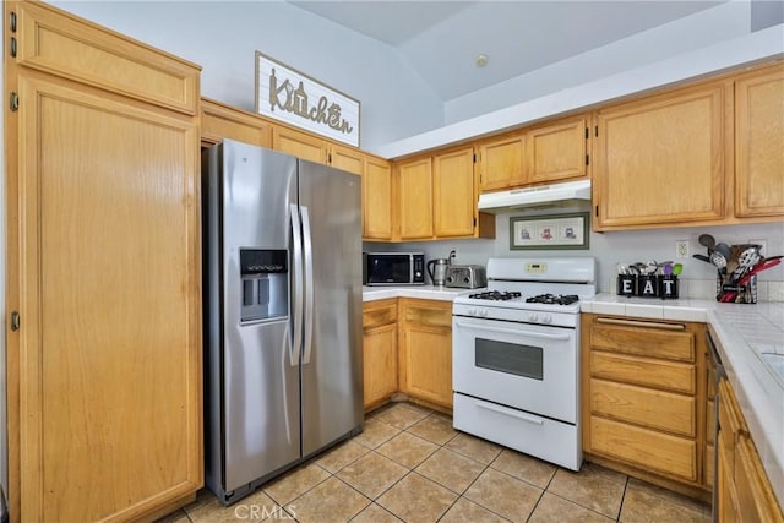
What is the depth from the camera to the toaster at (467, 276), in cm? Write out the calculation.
Edges: (445, 276), (486, 277)
Actual size parallel to the image plane ~ 34.9 cm
Size in pixels = sqrt((486 - 445)**2 + (277 - 276)**2) = 41 px
Focal length ~ 340 px
Depth = focal length * actual size / size in pixels = 340 * 34.9 / 41 = 289.4 cm
